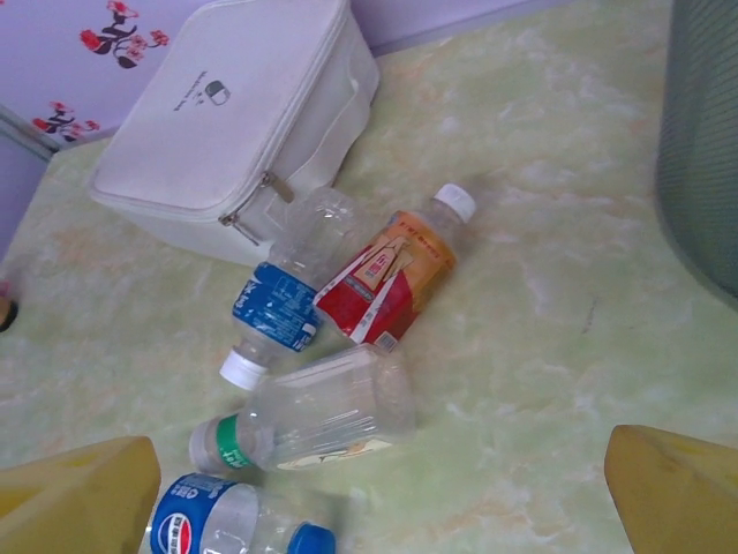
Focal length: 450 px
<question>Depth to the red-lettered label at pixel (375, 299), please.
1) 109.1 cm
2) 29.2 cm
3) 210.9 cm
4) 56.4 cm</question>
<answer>2</answer>
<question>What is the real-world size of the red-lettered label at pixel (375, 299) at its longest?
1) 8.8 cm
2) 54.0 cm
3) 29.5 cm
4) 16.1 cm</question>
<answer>1</answer>
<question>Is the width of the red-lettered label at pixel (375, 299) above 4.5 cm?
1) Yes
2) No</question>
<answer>1</answer>
